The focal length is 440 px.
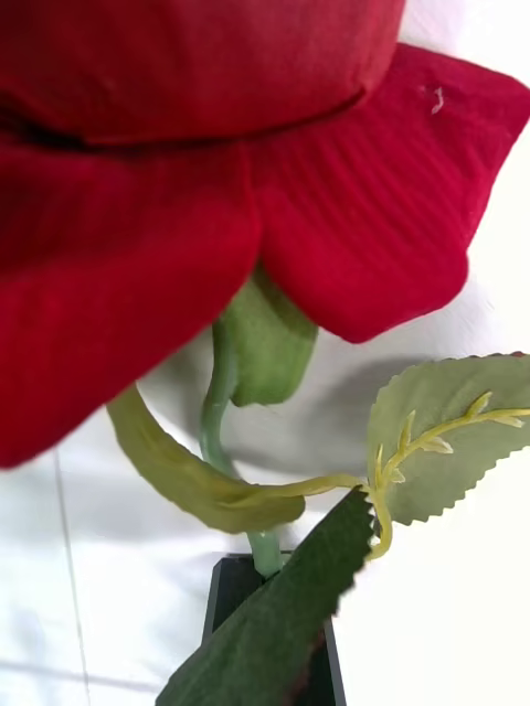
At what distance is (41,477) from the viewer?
0.096 metres

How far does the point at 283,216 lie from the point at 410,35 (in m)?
0.036

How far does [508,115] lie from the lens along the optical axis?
2.45 inches

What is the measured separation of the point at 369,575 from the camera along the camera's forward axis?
0.099m

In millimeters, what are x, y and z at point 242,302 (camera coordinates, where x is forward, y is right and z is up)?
(70, -3, 8)

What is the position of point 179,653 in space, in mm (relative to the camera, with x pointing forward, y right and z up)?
(110, -20, -76)

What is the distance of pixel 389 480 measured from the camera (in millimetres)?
73

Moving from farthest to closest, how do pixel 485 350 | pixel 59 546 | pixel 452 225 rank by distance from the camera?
pixel 59 546 > pixel 485 350 > pixel 452 225

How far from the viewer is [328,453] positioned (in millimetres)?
90

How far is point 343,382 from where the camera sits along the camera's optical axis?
0.085m

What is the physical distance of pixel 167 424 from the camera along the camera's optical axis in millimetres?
89

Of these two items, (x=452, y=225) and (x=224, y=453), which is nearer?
(x=452, y=225)

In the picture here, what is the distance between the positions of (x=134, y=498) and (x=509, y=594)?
0.291 ft

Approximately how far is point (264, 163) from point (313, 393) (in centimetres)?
4.4

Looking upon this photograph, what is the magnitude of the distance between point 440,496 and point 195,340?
53 millimetres

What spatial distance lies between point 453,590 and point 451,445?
50 mm

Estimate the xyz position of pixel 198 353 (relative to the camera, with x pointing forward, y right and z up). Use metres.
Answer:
(0.084, -0.012, 0.000)

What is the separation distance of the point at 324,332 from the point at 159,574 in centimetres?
7.0

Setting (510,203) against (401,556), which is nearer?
(510,203)

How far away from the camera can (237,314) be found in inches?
2.80

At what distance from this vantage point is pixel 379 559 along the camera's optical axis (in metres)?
0.098

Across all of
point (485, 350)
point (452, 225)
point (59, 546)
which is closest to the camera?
point (452, 225)
